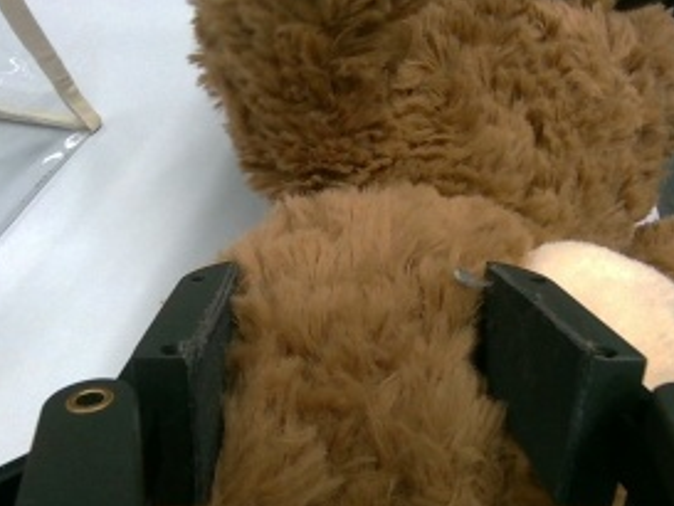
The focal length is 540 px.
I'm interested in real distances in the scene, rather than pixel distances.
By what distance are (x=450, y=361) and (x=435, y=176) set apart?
0.262 feet

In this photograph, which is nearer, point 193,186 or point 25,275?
point 25,275

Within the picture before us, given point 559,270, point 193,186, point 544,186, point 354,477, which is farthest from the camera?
point 193,186

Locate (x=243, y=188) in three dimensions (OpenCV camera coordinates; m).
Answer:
(-0.047, -0.032, 0.270)

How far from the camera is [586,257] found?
10.9cm

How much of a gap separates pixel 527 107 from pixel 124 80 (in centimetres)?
26.5

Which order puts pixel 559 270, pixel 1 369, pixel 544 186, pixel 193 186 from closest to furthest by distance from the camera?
pixel 559 270 → pixel 544 186 → pixel 1 369 → pixel 193 186

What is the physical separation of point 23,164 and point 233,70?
17.9 centimetres

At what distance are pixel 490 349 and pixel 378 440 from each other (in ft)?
0.090

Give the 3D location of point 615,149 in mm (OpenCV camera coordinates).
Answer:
(85, -32, 169)

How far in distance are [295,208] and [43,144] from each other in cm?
22.8

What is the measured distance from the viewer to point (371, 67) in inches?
6.25

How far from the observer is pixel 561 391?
76 millimetres

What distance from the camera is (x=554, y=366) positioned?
0.257 ft

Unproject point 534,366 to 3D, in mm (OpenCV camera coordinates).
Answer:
(31, 18, 84)

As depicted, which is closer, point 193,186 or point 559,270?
point 559,270

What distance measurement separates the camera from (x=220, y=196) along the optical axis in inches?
10.47

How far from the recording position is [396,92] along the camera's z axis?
0.163m

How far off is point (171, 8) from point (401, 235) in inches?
14.43

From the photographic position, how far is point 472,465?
86 mm

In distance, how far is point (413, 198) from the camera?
130 mm

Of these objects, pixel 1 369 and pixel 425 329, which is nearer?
pixel 425 329

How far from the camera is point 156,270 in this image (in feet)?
0.771
